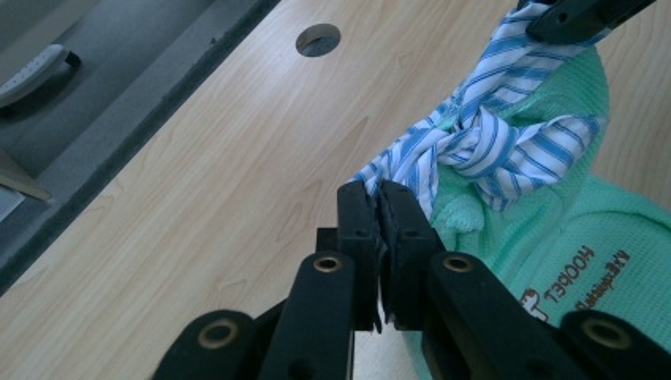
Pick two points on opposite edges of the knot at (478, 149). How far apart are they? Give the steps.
True size ≈ 1.9 cm
Edge pixels: (457, 170), (505, 124)
Size in the image = √((505 - 457)² + (170 - 124)²) = 66 px
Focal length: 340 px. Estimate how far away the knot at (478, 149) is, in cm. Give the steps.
Distance = focal length × true size / size in the image = 340 × 1.9 / 66 = 9.8 cm
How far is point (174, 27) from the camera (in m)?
1.345
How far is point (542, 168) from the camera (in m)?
0.111
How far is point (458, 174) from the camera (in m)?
0.115
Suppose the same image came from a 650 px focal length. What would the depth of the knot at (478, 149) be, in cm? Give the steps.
Distance = focal length × true size / size in the image = 650 × 1.9 / 66 = 18.7 cm
